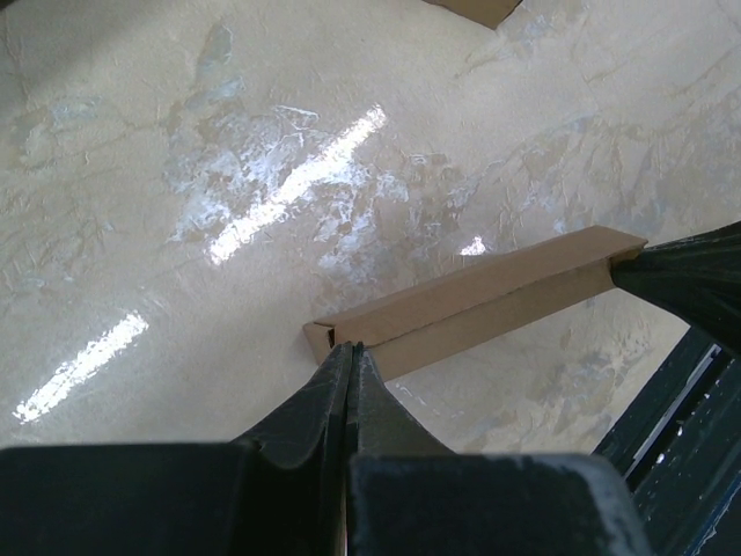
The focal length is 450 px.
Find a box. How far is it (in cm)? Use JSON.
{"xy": [425, 323], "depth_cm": 16.7}
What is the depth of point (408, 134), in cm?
26.2
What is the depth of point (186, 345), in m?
0.227
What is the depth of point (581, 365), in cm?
29.0
